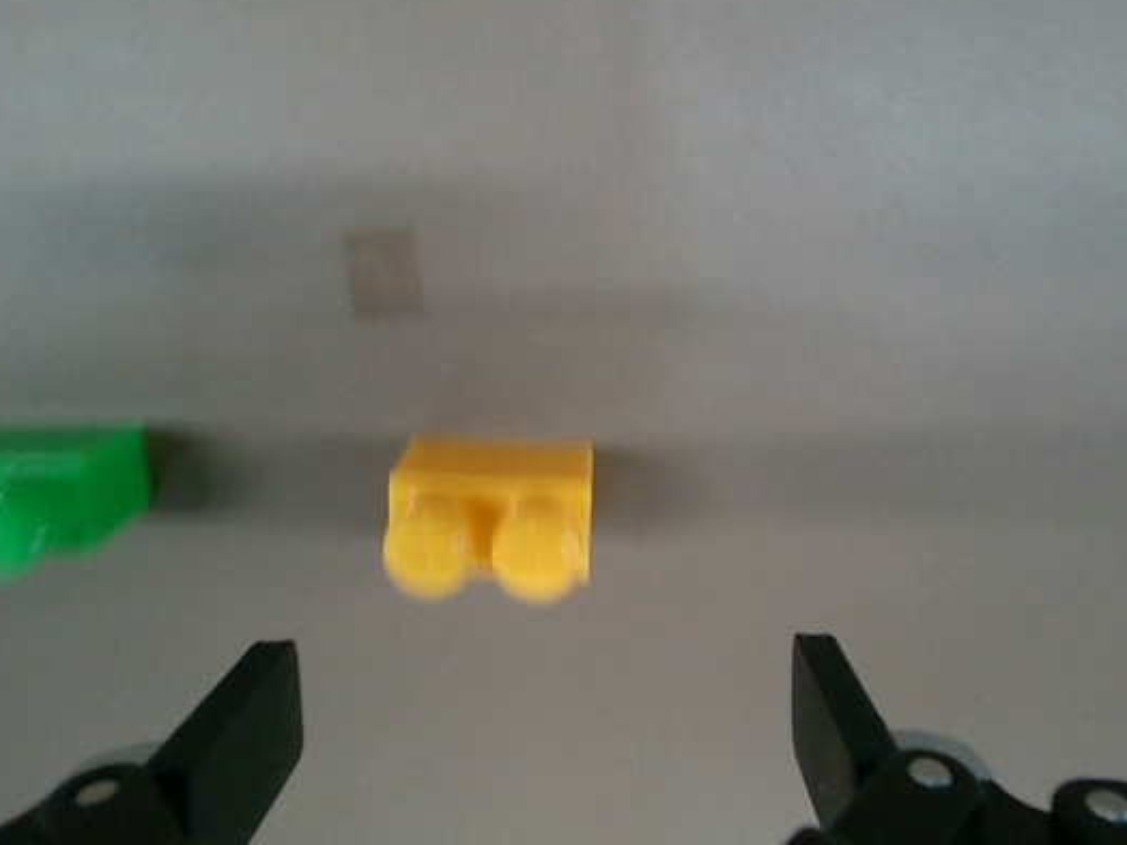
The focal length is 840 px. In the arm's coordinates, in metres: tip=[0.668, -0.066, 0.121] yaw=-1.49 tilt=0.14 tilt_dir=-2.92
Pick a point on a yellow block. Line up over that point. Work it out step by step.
Yellow block: at (487, 514)
Where the gripper would land: (565, 433)
Offset right in the picture ≈ -0.024 m
Offset up in the picture ≈ -0.014 m
Picture right, in the arm's axes = (cos(yaw), sin(yaw)) = (cos(-1.49), sin(-1.49)) = (0.081, -0.997)
Picture up, in the arm's axes = (-sin(yaw), cos(yaw)) = (0.997, 0.081)
Move = offset right * picture right + offset up * picture up = -0.024 * (0.081, -0.997) + (-0.014) * (0.997, 0.081) = (-0.016, 0.023) m
New position = tip + move = (0.668, -0.066) + (-0.016, 0.023) = (0.652, -0.043) m
Distance to move = sqrt((-0.016)^2 + 0.023^2) = 0.028 m
Lined up to begin with (within 0.02 m)? 0.028 >= 0.02, so no
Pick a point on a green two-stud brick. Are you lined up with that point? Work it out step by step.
Green two-stud brick: at (26, 493)
Where the gripper would land: (565, 433)
Offset right in the picture ≈ -0.155 m
Offset up in the picture ≈ 0.003 m
Picture right, in the arm's axes = (cos(yaw), sin(yaw)) = (cos(-1.49), sin(-1.49)) = (0.081, -0.997)
Picture up, in the arm's axes = (-sin(yaw), cos(yaw)) = (0.997, 0.081)
Move = offset right * picture right + offset up * picture up = -0.155 * (0.081, -0.997) + 0.003 * (0.997, 0.081) = (-0.010, 0.155) m
New position = tip + move = (0.668, -0.066) + (-0.010, 0.155) = (0.658, 0.089) m
Distance to move = sqrt((-0.010)^2 + 0.155^2) = 0.155 m
Lined up (within 0.02 m)? 0.155 >= 0.02, so no
